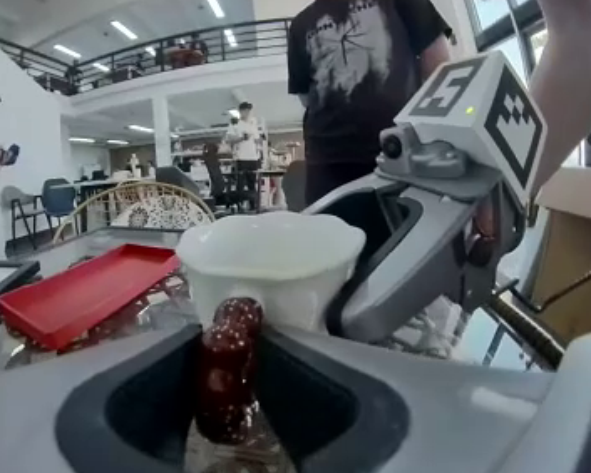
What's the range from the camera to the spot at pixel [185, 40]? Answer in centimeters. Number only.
417.6

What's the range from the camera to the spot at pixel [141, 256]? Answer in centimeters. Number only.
31.2

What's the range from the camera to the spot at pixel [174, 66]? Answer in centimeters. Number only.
406.0

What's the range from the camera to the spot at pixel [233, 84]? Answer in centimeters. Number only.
401.3

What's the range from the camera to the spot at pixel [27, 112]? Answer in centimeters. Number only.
188.4

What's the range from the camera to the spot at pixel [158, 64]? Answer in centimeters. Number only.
402.6

